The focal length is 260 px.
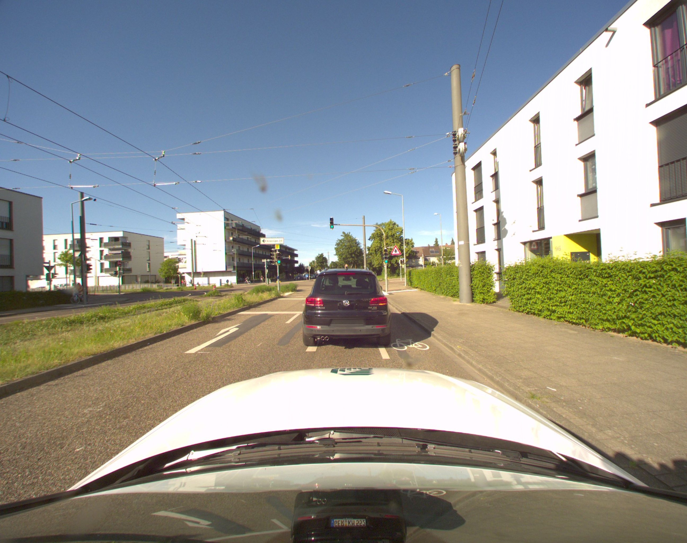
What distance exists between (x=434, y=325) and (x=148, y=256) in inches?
3168

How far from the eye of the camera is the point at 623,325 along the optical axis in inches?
197

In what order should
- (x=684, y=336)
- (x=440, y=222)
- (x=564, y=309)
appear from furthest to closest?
1. (x=440, y=222)
2. (x=564, y=309)
3. (x=684, y=336)

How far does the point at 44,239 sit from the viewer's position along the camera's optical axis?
73.2 feet

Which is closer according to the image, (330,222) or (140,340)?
(140,340)

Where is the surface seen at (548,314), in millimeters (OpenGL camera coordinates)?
(5418, -1181, -6954)

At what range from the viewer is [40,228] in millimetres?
21958

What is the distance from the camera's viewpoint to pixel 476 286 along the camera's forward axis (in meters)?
10.6

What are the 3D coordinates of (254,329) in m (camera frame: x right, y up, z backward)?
(-2.61, -1.64, -7.12)

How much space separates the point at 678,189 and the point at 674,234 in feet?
3.95

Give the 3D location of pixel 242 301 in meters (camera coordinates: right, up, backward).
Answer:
(-4.94, -1.45, -12.01)

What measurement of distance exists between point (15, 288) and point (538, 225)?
1420 inches

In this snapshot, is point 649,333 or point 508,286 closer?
point 649,333

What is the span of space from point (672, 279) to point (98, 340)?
36.8 ft

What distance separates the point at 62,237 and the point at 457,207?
8645cm

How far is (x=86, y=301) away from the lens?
1973 centimetres

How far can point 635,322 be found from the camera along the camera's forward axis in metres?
4.78

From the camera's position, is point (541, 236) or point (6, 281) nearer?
point (541, 236)

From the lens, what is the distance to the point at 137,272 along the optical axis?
6288 cm

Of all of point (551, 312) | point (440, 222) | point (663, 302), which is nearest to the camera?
point (663, 302)

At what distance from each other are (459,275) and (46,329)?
14.8 m

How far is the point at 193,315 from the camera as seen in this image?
26.2ft

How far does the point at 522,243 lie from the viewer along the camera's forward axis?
42.5 feet
